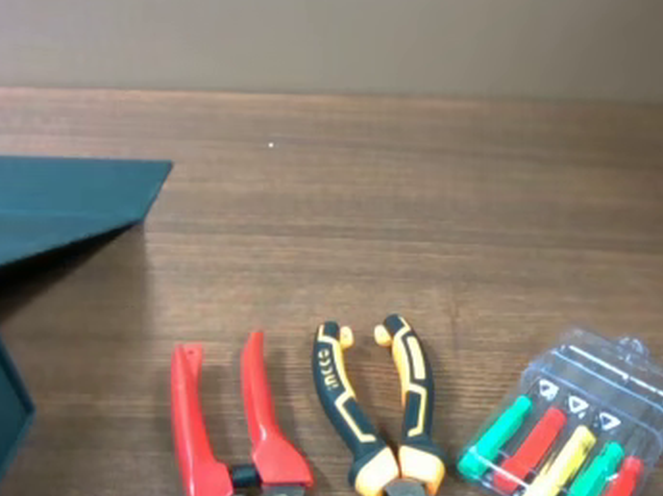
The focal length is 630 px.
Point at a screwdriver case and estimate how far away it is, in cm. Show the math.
Position in the image: (564, 452)
Edges: (515, 387), (649, 473)
Size in the image = √((649 - 515)² + (473 - 387)²) = 159 px
True size ≈ 7.2 cm
Depth = focal length · true size / size in the image = 630 · 7.2 / 159 = 28.5 cm
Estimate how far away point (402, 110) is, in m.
0.567
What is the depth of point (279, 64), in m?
0.565
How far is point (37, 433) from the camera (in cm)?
28.3
